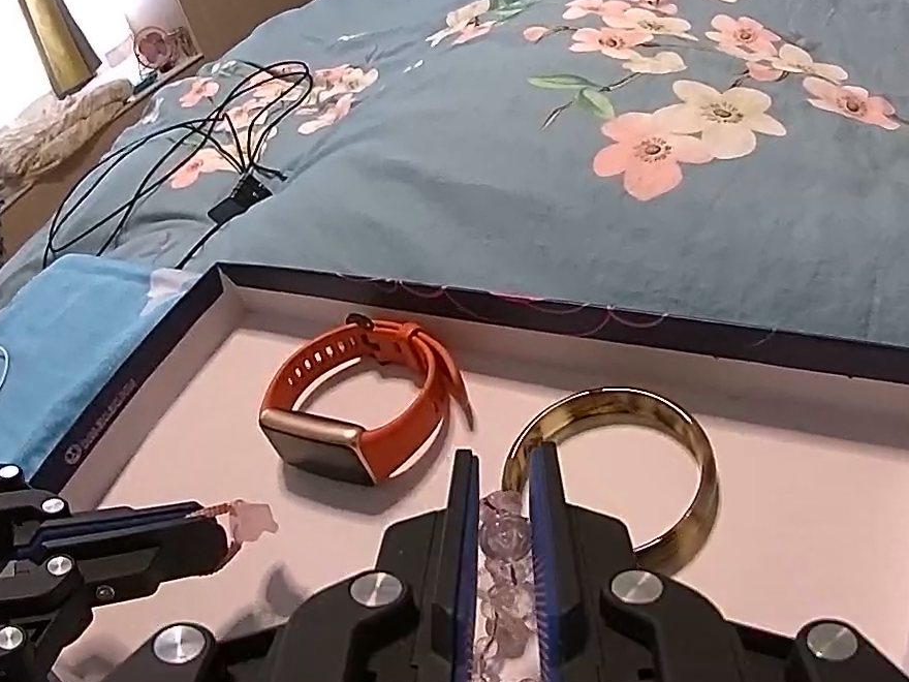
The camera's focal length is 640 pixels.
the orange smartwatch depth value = 18.9 cm
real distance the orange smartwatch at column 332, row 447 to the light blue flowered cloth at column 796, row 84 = 46.3 cm
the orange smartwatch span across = 6.7 cm
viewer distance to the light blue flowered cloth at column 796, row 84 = 45.9 cm
